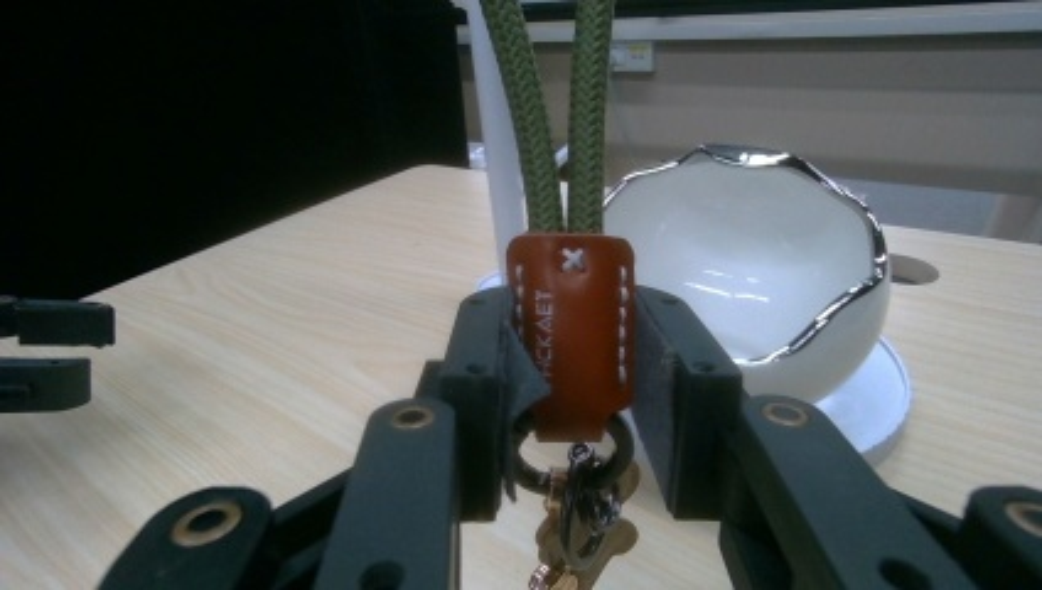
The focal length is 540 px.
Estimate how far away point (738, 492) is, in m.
0.068
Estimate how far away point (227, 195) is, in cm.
100.0
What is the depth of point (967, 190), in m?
1.349
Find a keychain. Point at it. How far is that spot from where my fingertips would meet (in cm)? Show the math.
Where the fingertips would meet: at (562, 325), depth ~ 11.2 cm
Keychain: at (571, 335), depth ~ 8.1 cm
Forward = object depth - fingertip depth = 8.1 - 11.2 = -3.1 cm
Right of the fingertips ~ -0.1 cm
Down from the fingertips ~ 0.0 cm
Distance = sqrt(forward**2 + right**2 + down**2) = sqrt((-3.1)**2 + (-0.1)**2 + 0.0**2) = 3.1 cm
